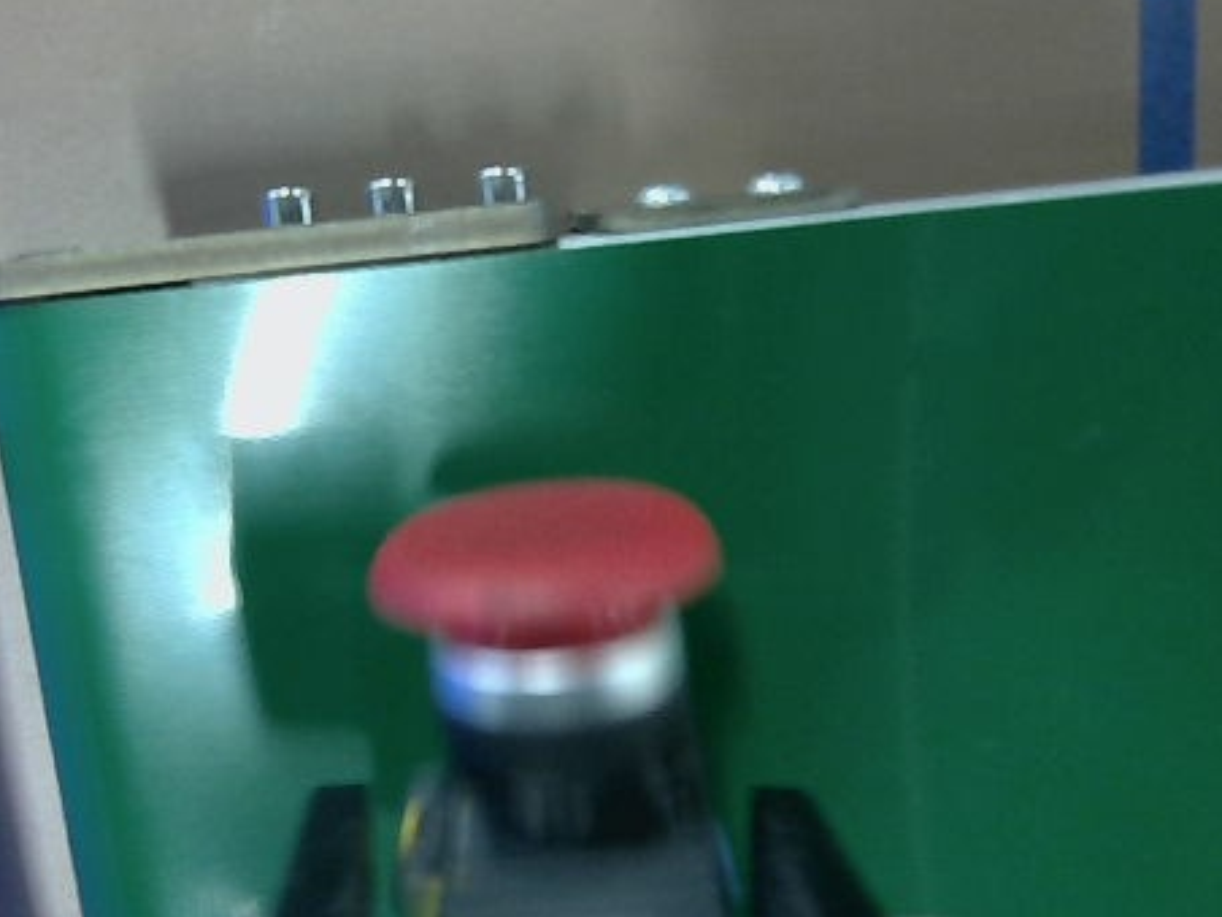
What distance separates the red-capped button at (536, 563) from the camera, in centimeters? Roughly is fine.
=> Maybe 16 cm.
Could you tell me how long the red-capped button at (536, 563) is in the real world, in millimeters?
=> It comes to about 47 mm.
